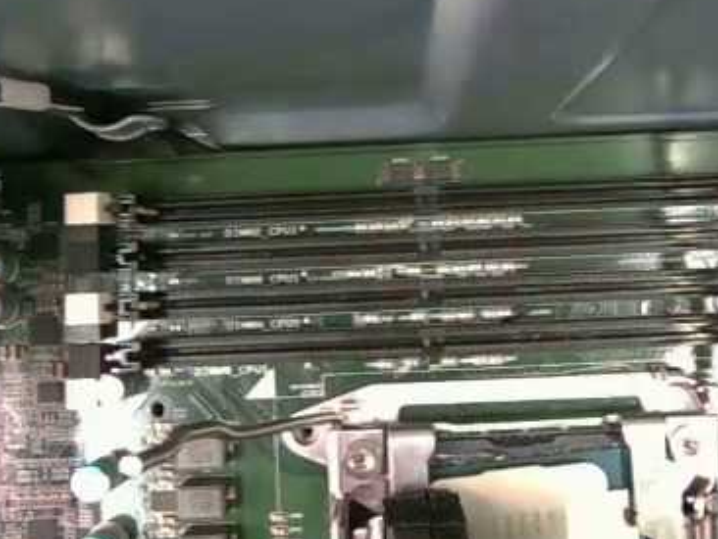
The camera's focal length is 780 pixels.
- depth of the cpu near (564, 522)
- 16.3 cm
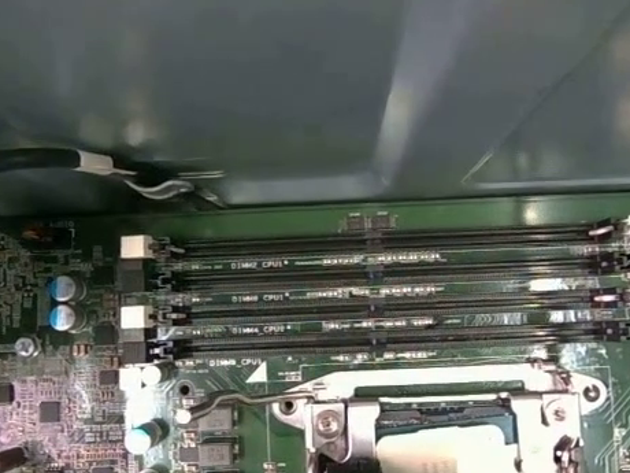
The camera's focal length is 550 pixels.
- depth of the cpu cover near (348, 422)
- 15.9 cm
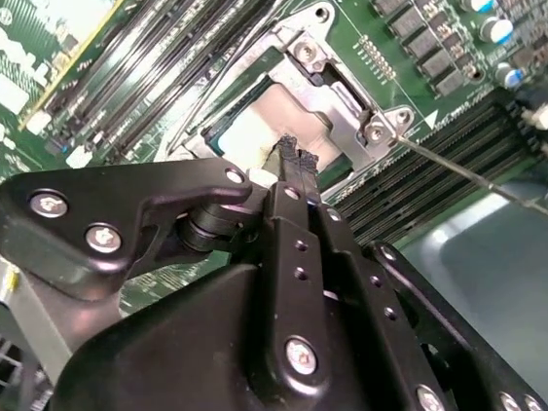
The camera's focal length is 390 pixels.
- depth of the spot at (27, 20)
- 14.0 cm
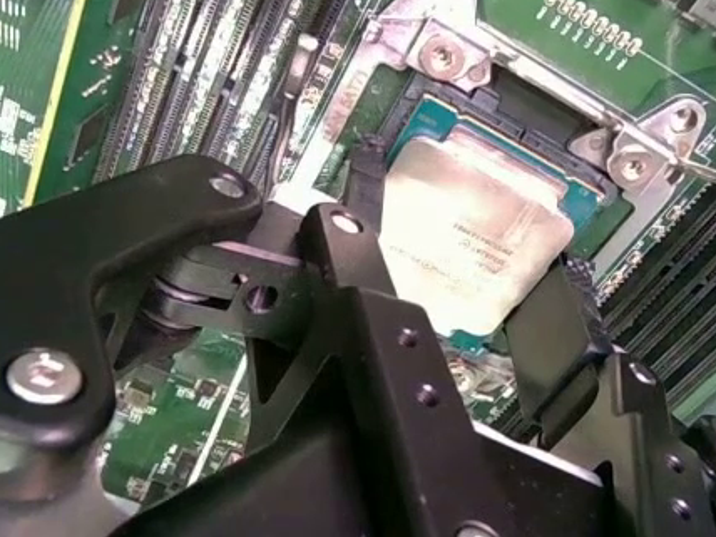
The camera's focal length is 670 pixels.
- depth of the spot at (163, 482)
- 21.7 cm
